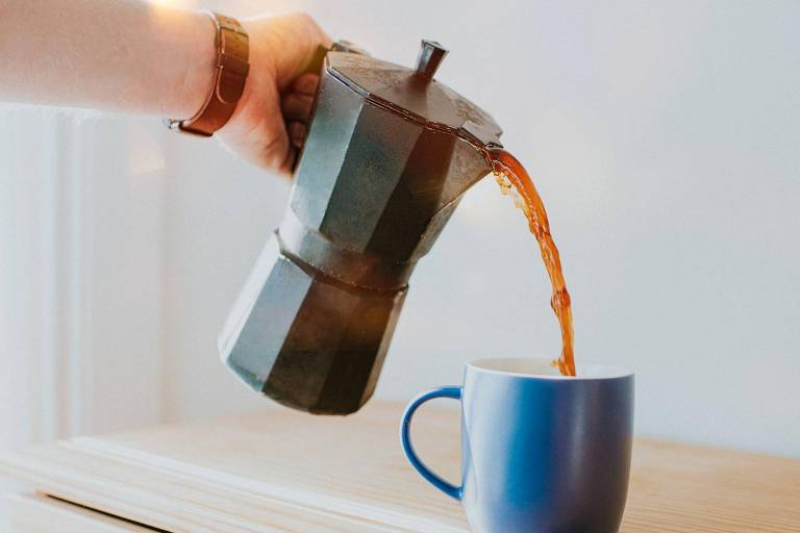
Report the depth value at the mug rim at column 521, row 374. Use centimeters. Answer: 56.1 centimeters
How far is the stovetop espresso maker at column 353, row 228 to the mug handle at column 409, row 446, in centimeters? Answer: 11.6 centimeters
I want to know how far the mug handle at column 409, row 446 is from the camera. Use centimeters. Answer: 58.7 centimeters
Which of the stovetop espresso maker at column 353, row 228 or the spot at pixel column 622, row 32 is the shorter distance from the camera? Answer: the stovetop espresso maker at column 353, row 228
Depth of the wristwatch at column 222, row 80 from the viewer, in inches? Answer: 27.3 inches
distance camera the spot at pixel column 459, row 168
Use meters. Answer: 0.596 meters
